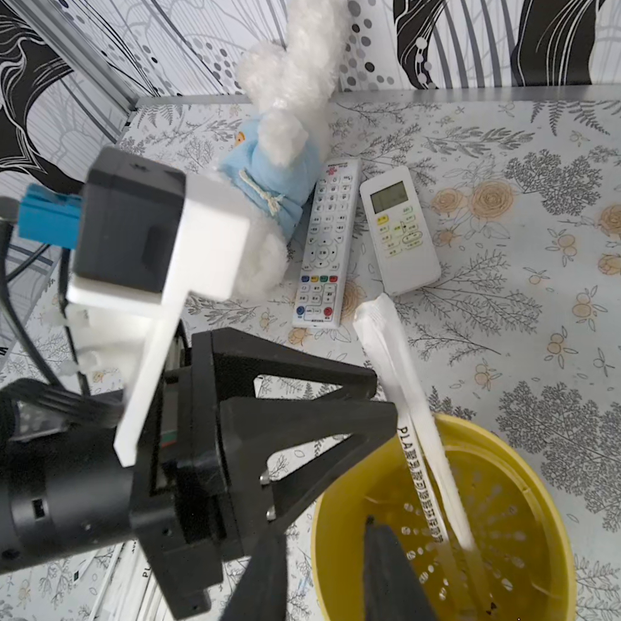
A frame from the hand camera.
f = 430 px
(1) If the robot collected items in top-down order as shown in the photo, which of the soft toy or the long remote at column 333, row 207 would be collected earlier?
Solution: the soft toy
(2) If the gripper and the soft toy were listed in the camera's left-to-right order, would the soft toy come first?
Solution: yes
